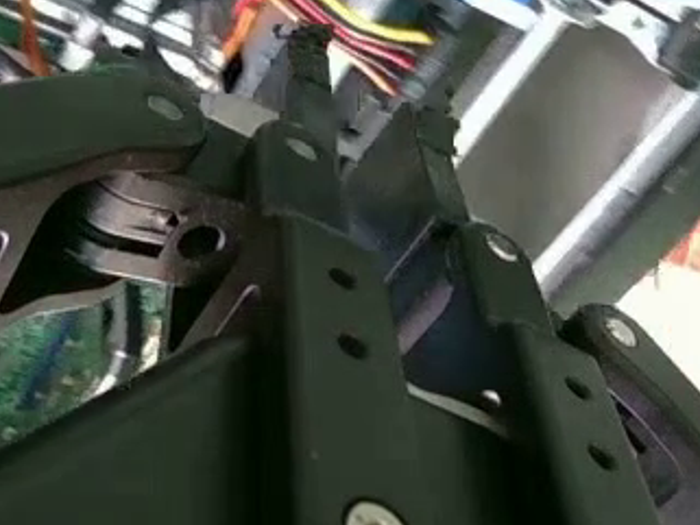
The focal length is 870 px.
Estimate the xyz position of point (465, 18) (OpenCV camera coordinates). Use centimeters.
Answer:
(2.8, -5.8, 20.5)

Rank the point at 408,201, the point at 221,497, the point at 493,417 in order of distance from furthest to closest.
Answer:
1. the point at 408,201
2. the point at 493,417
3. the point at 221,497

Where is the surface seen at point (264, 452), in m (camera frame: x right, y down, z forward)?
(-0.007, 0.016, 0.075)

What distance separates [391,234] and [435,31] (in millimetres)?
79

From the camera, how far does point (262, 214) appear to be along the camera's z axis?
0.337ft

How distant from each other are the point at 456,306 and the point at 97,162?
0.165ft

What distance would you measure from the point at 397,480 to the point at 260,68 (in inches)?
8.06

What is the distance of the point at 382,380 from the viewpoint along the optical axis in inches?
3.21

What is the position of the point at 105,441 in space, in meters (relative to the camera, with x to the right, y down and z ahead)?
(-0.020, 0.014, 0.069)

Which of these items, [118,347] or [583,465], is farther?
[118,347]

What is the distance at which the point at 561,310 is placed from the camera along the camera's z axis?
25.0 centimetres

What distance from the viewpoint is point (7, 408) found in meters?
0.459

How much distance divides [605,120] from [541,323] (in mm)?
168

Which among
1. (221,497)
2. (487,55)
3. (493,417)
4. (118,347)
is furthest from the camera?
(118,347)

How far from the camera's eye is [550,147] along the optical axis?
28.6 cm

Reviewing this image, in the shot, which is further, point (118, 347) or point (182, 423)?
point (118, 347)

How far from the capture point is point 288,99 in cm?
13.6

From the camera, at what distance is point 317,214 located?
0.107m

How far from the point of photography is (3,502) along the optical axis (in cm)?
6.1

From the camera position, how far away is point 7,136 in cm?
8.7

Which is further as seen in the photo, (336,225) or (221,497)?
(336,225)

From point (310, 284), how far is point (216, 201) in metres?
0.029

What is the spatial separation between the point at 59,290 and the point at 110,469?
0.041m
